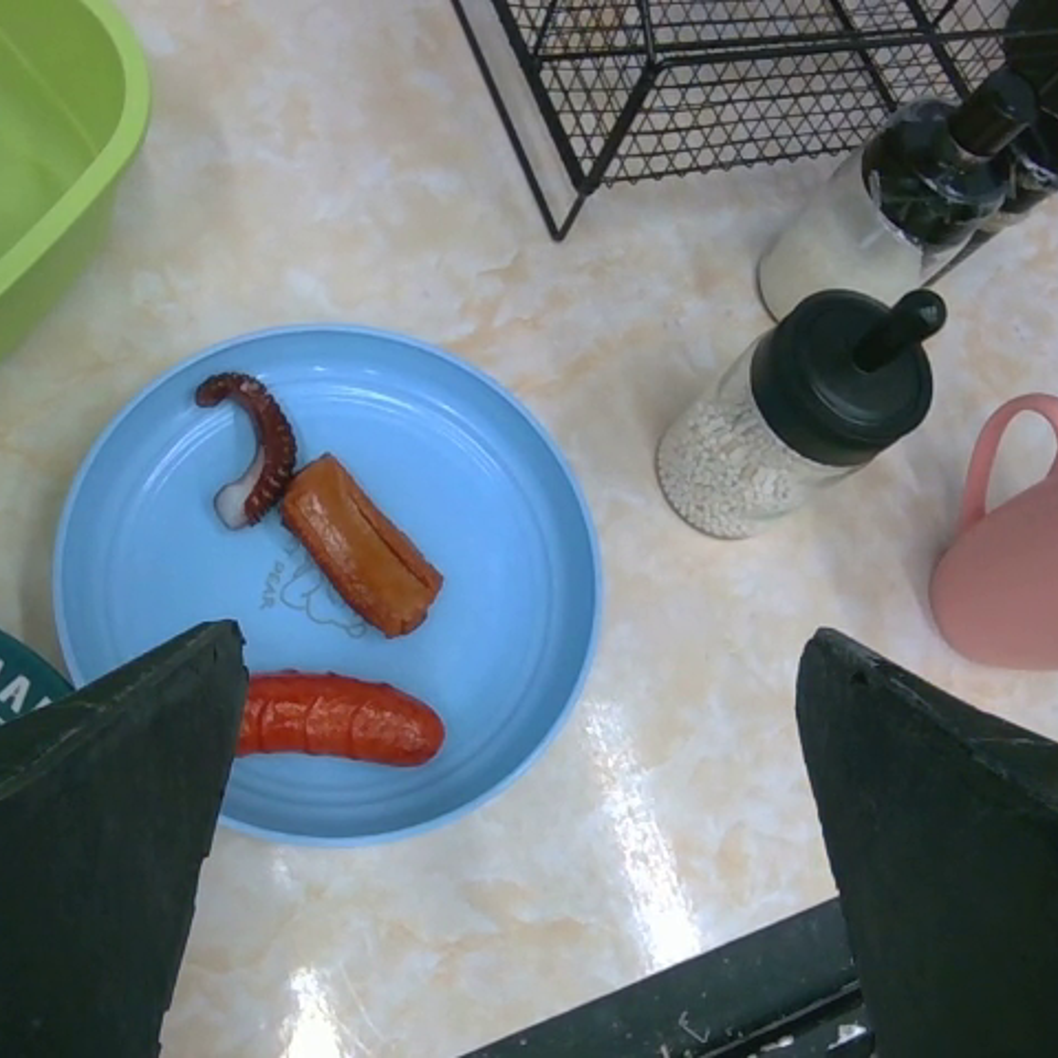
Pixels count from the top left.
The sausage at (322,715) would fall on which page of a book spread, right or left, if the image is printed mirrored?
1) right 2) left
1
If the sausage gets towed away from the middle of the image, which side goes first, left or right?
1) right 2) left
2
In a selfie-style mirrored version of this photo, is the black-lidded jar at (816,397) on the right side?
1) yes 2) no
2
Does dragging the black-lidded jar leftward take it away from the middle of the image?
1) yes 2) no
2
